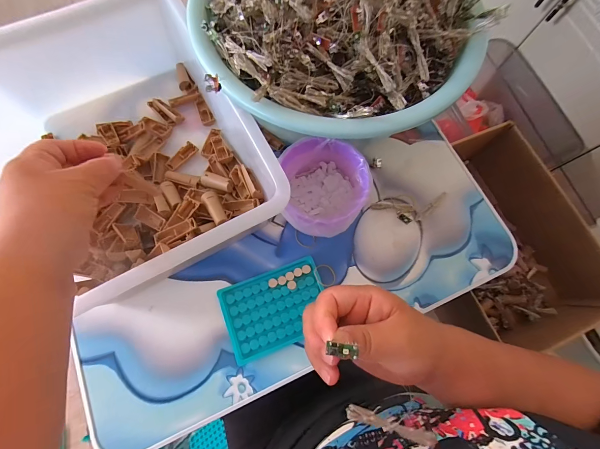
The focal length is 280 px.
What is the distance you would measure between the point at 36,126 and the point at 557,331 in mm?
1010

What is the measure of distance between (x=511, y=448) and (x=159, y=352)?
35.3 cm

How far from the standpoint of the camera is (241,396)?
1.112ft

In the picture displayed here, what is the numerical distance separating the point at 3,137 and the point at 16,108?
0.045 metres

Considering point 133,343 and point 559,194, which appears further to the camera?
point 559,194

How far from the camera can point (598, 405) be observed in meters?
0.240

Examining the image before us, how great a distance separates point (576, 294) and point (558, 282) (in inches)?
1.51

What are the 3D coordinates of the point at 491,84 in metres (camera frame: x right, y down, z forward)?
(0.715, -0.524, 1.060)

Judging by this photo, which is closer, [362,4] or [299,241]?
[362,4]

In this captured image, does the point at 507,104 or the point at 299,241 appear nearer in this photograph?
the point at 299,241

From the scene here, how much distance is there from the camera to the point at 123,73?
482mm

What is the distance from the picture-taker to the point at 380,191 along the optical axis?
427 millimetres

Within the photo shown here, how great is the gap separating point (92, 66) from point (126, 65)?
51 mm

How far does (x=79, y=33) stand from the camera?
408 millimetres

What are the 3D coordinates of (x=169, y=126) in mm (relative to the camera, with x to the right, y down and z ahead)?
(-198, -149, 431)

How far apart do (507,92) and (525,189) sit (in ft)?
1.928

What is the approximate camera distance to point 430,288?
38.2 centimetres

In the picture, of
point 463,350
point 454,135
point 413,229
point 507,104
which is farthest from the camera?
point 507,104

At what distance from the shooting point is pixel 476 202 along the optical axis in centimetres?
42.7

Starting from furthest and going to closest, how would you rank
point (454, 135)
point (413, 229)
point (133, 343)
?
1. point (454, 135)
2. point (413, 229)
3. point (133, 343)

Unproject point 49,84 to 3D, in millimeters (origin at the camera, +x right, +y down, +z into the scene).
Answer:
(-365, -205, 414)

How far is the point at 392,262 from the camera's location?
0.392m

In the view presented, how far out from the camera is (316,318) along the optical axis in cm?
21.1
